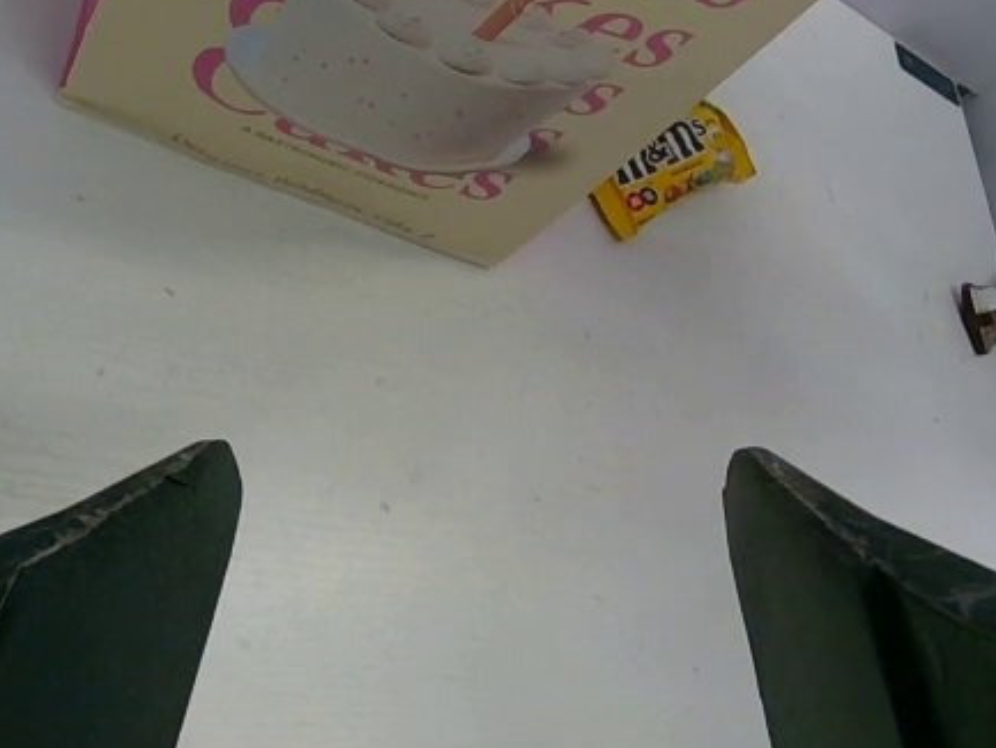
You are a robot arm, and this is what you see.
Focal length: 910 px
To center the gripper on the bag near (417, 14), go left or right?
For alignment with the bag near (417, 14), the direction of travel is left.
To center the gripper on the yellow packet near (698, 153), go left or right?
For alignment with the yellow packet near (698, 153), the direction of travel is right.
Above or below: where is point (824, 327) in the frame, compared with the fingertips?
Point (824, 327) appears above the fingertips in the frame.
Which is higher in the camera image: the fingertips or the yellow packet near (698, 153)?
The yellow packet near (698, 153) is higher in the camera image.
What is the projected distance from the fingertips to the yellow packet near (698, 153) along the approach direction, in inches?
In the gripper's forward direction, the gap from the tips to the yellow packet near (698, 153) measures 14.5 in.
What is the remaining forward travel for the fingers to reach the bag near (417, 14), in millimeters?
Counting only the direction the gripper points, the bag near (417, 14) is ahead of the jaw tips by 190 mm.
